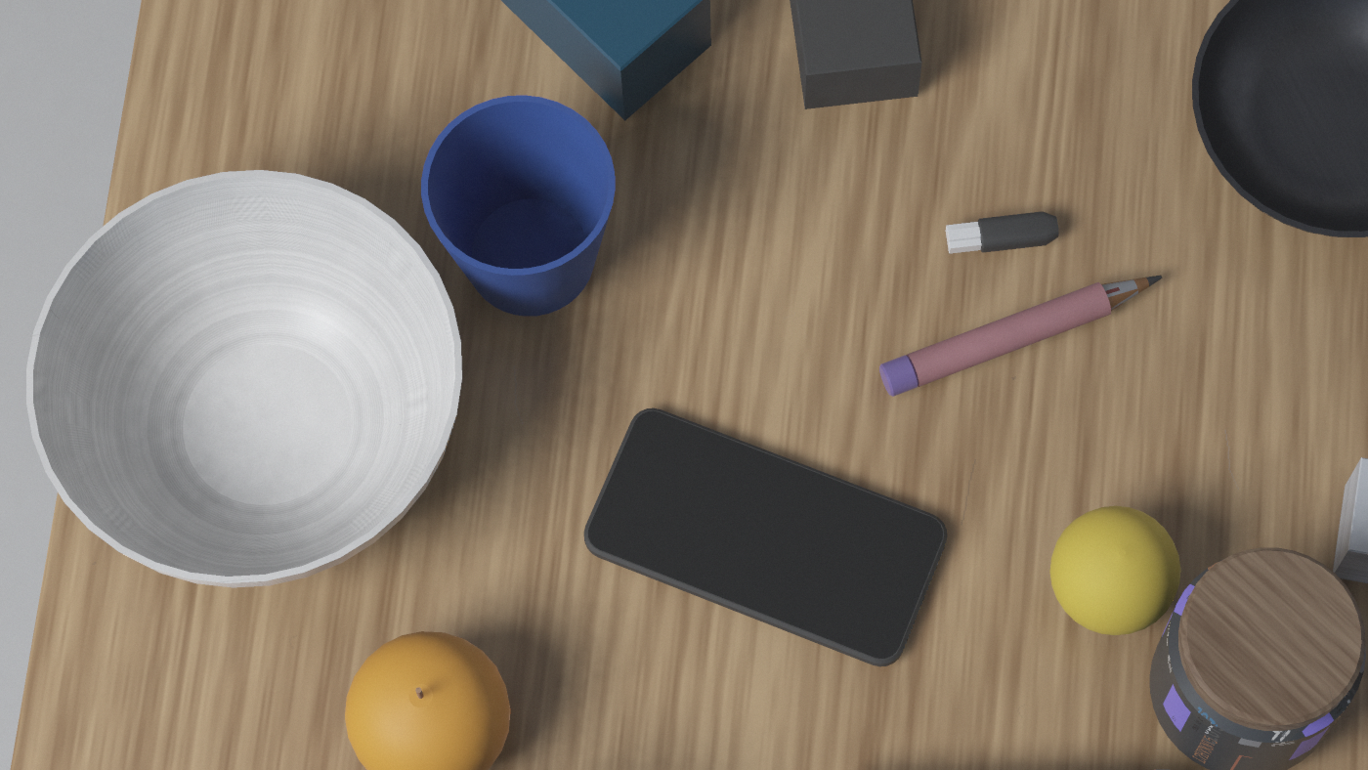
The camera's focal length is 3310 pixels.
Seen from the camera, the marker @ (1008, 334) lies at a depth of one hundred fifty centimetres.
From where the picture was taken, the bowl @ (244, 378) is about one hundred fifty-one centimetres away.
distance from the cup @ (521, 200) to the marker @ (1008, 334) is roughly twenty-three centimetres
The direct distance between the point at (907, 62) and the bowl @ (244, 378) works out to thirty-four centimetres.
